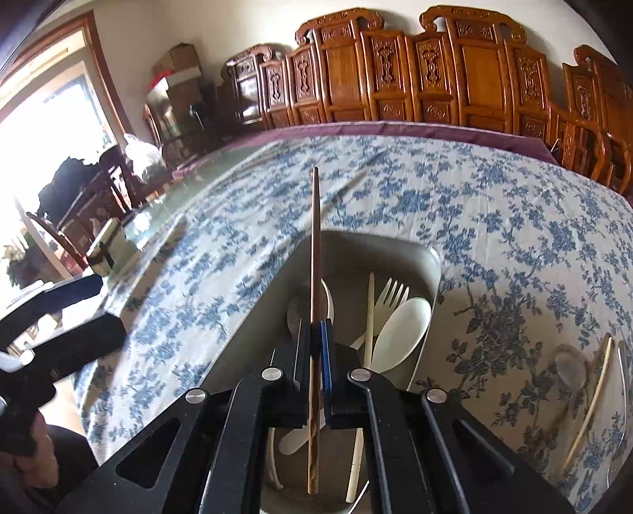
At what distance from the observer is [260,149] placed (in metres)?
0.652

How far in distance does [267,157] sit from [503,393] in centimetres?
64.8

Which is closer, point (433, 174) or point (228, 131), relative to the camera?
point (433, 174)

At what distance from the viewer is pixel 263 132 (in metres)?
1.370

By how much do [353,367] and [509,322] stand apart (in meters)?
0.172

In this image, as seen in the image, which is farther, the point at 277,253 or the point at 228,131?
the point at 228,131

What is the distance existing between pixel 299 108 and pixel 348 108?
0.314m

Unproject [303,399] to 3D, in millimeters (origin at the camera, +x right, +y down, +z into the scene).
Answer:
(-4, 44, 73)

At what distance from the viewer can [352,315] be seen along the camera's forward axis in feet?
0.679

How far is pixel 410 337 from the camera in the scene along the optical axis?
0.537 feet

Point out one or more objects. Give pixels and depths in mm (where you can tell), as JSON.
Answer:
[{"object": "grey tray", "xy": [433, 257], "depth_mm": 164}, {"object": "window", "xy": [52, 131]}, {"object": "cream spoon", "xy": [404, 328], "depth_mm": 168}, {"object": "cardboard box", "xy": [176, 63]}, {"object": "light chopstick", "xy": [370, 316], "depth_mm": 192}, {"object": "pale plastic fork", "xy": [390, 297], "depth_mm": 190}]

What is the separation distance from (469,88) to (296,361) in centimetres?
121.3

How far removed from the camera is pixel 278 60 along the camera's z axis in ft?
3.488

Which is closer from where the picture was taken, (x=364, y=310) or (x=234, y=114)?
(x=364, y=310)

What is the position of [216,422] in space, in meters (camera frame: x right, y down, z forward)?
(-0.033, 0.052, 0.065)

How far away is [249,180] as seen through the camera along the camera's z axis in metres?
0.496

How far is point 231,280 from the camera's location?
28.1 centimetres

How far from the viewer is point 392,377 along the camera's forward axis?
159 millimetres
